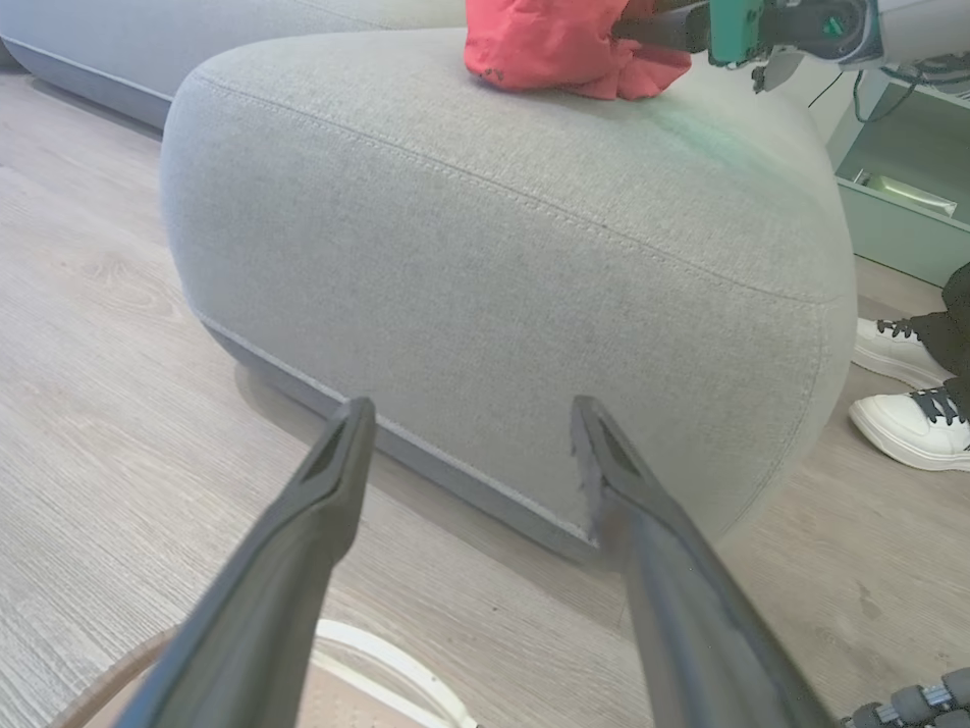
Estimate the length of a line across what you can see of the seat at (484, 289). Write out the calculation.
Actual span ~ 53.4 cm
Endpoints: (167, 239), (853, 347)
Span in the image = sqrt((853 - 167)**2 + (347 - 239)**2) = 694 px
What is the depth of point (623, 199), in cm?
29.7
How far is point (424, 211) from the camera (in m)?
0.316
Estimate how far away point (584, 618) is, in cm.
45.5
